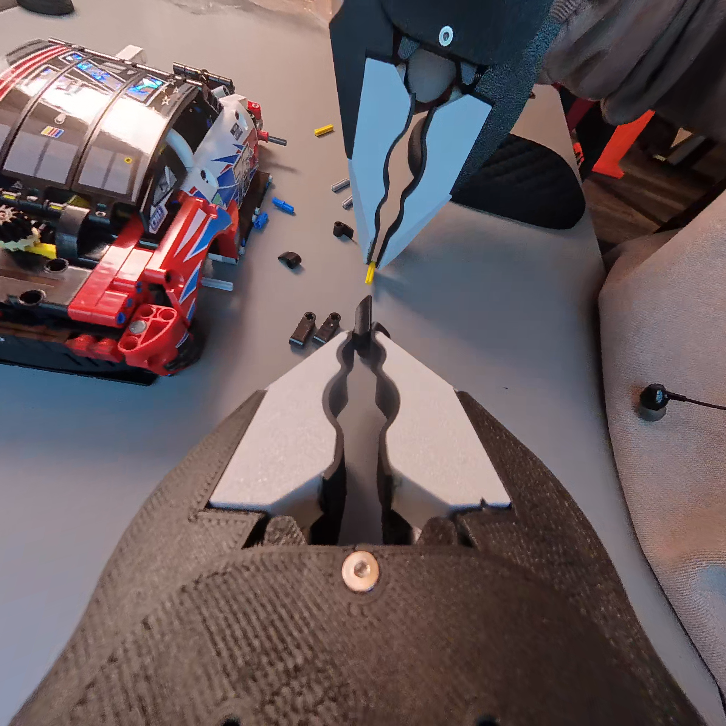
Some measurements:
Q1. What is the depth value of the lego car at (x=118, y=188)? (in m) Leave out the unit.
A1. 0.125

Q2. Checking: how far is the yellow pin at (x=323, y=129) from my camera right now? (in m) Leave out the unit.
A2. 0.283

Q3. How long would a straight line from the surface at (x=302, y=467) to the lego car at (x=118, y=188) be? (in m) Leave out the unit.
A3. 0.140

Q4. Which of the surface at (x=10, y=159) or the wooden floor at (x=628, y=204) is the shorter distance from the camera?
A4. surface at (x=10, y=159)

Q5. Tell me how much more distant the surface at (x=248, y=143) is than the surface at (x=142, y=231). (in m) Leave out the unit.
A5. 0.067

Q6. Which is further into the scene, the surface at (x=385, y=488) or the surface at (x=216, y=65)?
A6. surface at (x=216, y=65)

Q7. The surface at (x=326, y=122) nearer to the lens than the surface at (x=302, y=467)? Reply YES or NO.
A7. NO

